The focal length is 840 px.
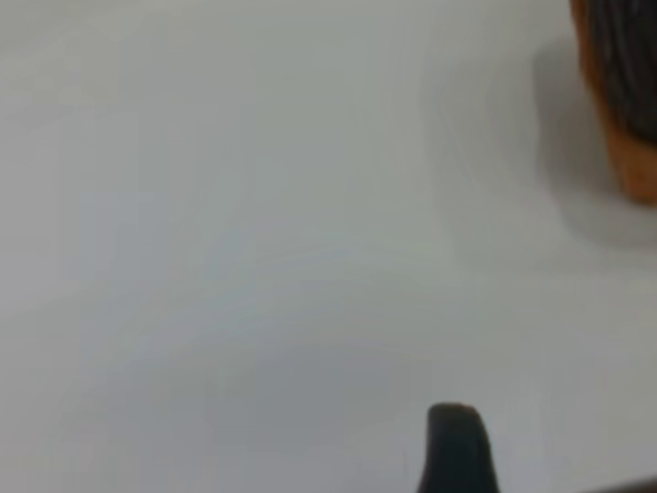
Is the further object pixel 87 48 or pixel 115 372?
pixel 87 48

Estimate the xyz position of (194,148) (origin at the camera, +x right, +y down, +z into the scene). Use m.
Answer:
(-0.105, -0.076, 0.662)

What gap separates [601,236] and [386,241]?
153mm

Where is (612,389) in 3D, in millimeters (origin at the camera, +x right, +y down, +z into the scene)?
(182, 91, 533)

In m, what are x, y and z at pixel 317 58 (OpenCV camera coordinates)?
(-0.009, -0.157, 0.707)

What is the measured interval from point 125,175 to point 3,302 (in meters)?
0.130

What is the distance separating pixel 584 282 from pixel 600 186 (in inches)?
3.34

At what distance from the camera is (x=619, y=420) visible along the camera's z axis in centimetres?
52.1

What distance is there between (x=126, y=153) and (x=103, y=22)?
0.150m

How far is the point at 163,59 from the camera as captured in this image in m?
0.716

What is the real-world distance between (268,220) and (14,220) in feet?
0.617

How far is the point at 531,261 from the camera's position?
58.9cm

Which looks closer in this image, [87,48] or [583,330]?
[583,330]

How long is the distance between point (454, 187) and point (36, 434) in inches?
13.22

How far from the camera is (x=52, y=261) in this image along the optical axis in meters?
0.613

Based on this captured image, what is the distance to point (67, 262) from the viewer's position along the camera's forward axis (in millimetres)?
611

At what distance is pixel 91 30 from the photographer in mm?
739

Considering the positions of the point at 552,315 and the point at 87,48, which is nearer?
the point at 552,315

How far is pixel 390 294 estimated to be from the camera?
581 millimetres

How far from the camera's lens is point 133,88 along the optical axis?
0.700 meters

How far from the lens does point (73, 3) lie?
0.759 metres
